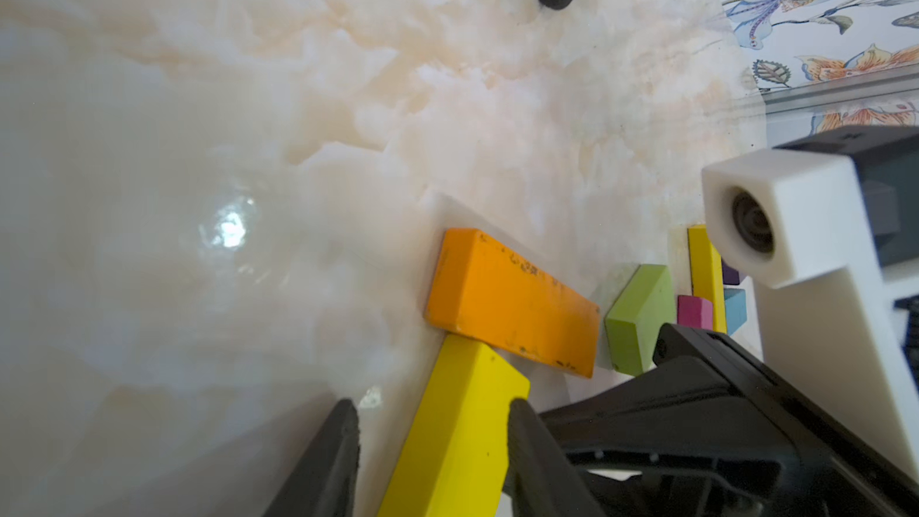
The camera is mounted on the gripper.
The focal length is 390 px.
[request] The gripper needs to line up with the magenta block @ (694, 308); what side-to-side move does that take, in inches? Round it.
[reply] 7 in right.
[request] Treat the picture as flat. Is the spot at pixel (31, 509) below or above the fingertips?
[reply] Below.
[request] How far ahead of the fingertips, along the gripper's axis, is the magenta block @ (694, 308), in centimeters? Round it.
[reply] 15 cm.
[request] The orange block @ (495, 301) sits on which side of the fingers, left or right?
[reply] Right.
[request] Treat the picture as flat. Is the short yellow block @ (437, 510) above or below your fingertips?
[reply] Below.
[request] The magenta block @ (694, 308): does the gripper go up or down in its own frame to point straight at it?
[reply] Down.
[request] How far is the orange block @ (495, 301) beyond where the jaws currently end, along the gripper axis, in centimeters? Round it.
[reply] 3 cm.
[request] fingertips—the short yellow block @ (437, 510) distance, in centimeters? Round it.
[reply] 2 cm.
